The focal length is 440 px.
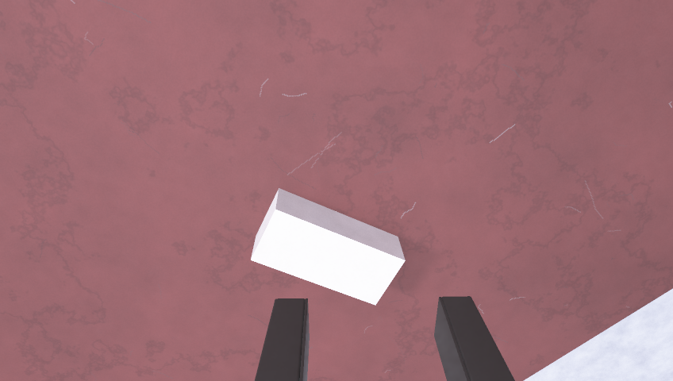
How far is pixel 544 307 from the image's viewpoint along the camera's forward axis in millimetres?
311

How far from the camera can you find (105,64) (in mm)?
225

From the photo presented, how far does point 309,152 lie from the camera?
0.824 ft

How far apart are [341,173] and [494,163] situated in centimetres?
8.9

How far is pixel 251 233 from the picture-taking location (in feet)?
0.90

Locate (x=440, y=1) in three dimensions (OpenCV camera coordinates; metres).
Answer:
(0.051, -0.093, 0.218)

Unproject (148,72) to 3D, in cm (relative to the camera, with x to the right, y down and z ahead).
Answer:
(-9.6, -6.0, 22.8)

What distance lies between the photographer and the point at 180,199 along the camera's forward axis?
0.856ft

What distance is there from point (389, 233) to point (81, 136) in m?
0.18

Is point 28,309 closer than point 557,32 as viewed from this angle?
No

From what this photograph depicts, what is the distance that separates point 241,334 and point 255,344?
1.3 centimetres

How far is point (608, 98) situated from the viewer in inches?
9.62

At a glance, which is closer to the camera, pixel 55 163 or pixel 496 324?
pixel 55 163

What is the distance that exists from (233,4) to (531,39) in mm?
151

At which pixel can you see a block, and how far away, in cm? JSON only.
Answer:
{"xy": [327, 248], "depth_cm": 25.0}

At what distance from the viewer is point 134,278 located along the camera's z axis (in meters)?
0.28

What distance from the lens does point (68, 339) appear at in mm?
305
